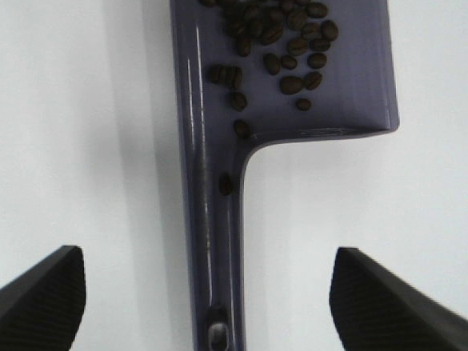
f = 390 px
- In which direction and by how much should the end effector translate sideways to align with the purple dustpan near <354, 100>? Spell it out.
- Right by eight centimetres
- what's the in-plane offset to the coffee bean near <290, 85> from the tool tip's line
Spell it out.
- Right by five centimetres; up by four centimetres
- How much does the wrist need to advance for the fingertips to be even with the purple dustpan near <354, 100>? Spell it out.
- Twelve centimetres
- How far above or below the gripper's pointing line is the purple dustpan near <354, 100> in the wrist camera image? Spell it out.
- Up by three centimetres
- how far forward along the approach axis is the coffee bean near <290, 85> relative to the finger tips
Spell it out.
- Twelve centimetres
